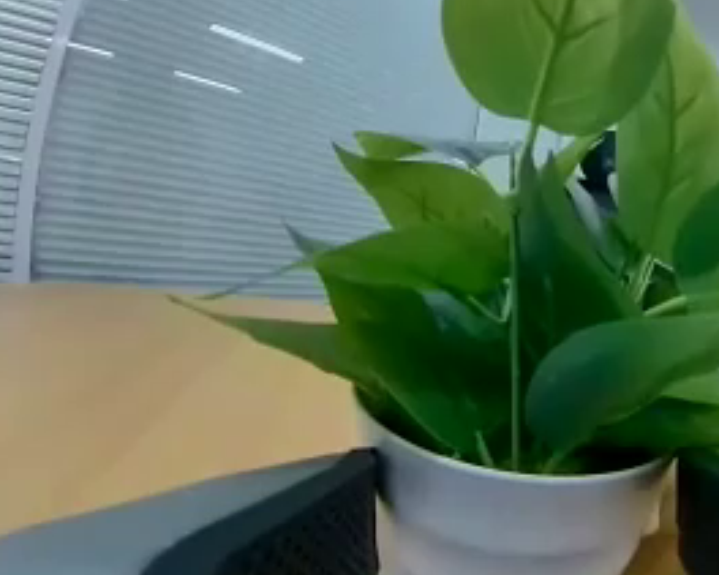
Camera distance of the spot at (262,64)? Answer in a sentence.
The spot at (262,64) has a depth from the camera of 87.6 cm.
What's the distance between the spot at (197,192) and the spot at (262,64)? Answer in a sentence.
The vector from the spot at (197,192) to the spot at (262,64) has a length of 30.4 cm.
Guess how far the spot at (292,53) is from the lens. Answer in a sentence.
The camera sees the spot at (292,53) at a depth of 90.4 cm.
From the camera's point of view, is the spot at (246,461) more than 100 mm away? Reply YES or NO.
YES.
